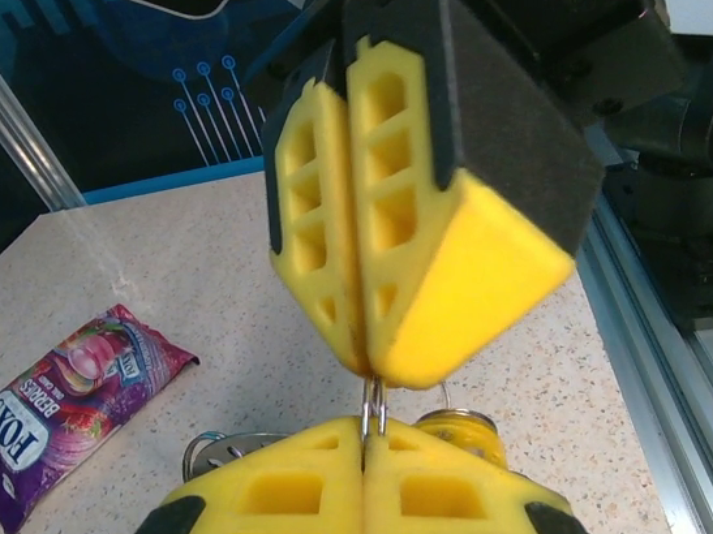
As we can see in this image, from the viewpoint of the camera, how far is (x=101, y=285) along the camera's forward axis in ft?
1.82

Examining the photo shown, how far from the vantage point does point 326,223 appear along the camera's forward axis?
0.336ft

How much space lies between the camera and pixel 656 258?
1.190 feet

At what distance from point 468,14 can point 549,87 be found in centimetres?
4.3

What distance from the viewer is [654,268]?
35.7cm

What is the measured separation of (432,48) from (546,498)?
0.07 metres

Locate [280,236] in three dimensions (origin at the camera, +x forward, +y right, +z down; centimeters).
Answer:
(11.5, -1.7, -0.7)

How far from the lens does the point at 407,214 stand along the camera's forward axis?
92 mm

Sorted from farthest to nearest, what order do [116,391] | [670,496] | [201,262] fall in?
[201,262]
[116,391]
[670,496]

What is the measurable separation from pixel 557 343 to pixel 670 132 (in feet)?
0.49

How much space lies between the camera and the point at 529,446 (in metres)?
0.29

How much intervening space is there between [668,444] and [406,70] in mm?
279

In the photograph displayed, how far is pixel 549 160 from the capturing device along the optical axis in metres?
0.10

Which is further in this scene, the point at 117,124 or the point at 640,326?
the point at 117,124

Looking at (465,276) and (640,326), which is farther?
(640,326)

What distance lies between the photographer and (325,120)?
0.10m

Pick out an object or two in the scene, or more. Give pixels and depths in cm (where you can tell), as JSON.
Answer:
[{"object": "purple snack packet", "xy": [63, 413], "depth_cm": 37.2}, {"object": "keyring", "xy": [374, 407]}]

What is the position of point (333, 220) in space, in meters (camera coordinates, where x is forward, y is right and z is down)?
(0.100, -0.005, -0.009)
